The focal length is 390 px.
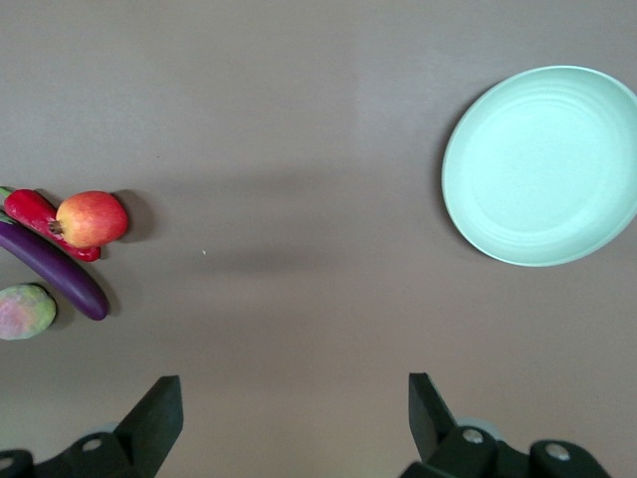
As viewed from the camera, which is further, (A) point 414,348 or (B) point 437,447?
(A) point 414,348

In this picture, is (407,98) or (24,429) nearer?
(407,98)

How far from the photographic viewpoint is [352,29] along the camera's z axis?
1.439 feet

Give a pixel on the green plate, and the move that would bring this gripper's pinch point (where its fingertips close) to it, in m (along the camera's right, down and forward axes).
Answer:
[542,164], offset (0.273, -0.149, 0.287)

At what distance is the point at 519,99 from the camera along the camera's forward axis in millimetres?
433

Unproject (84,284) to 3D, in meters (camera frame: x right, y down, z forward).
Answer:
(-0.333, 0.061, 0.537)

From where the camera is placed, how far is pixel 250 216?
0.511 metres

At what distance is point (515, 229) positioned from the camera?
0.472 m

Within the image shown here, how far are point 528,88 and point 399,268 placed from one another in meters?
0.256

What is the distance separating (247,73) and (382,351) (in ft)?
1.330

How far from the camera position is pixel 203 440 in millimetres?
618

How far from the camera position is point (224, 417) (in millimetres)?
601

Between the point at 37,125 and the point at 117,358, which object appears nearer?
the point at 37,125

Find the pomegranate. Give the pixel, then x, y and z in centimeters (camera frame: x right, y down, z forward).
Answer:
(91, 219), at (-28.0, -2.6, 46.5)

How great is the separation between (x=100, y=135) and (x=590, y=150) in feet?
1.995

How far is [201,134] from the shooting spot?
49.0 cm

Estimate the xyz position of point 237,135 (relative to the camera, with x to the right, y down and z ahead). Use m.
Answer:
(-0.105, -0.132, 0.485)

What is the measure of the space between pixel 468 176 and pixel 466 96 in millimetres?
93

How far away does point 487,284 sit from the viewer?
0.499 meters
